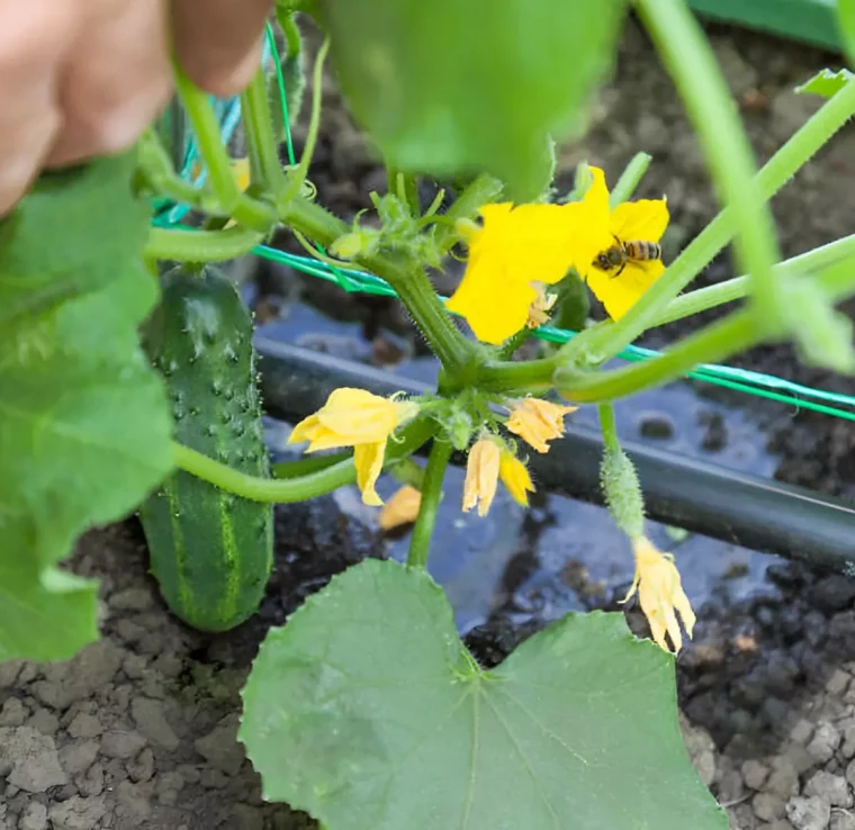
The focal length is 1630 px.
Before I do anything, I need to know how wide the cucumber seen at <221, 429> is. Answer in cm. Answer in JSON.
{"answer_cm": 3.4}

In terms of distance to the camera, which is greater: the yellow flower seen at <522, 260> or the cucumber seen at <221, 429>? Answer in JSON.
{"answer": "cucumber"}

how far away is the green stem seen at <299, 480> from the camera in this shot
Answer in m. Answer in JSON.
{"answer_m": 0.418}

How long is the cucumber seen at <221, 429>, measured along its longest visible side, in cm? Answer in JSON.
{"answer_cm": 10.0}

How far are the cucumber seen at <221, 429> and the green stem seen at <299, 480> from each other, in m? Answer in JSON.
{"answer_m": 0.038}

